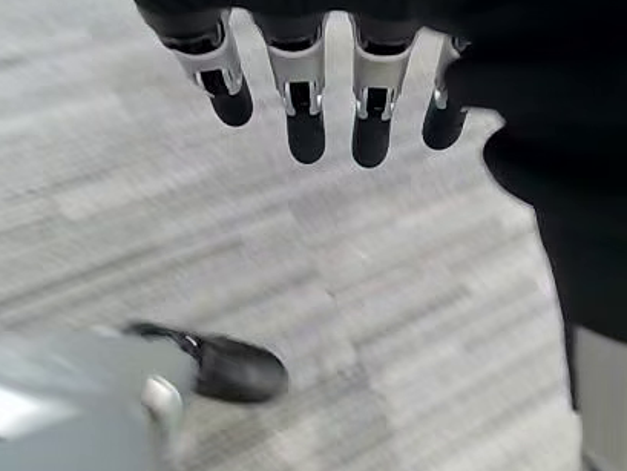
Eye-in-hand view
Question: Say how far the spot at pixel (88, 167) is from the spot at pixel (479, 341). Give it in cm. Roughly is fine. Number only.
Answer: 49

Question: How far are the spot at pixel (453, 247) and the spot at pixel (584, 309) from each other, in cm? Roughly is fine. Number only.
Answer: 53

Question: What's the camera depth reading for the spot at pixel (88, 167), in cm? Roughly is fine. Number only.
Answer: 55

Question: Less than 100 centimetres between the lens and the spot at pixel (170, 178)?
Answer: Yes.

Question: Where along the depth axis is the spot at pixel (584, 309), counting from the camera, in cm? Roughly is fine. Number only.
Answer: 7

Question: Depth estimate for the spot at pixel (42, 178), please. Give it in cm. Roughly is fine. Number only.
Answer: 54

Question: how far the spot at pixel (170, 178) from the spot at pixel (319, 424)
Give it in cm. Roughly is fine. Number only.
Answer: 32

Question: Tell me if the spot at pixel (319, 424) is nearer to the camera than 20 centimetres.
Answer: No.

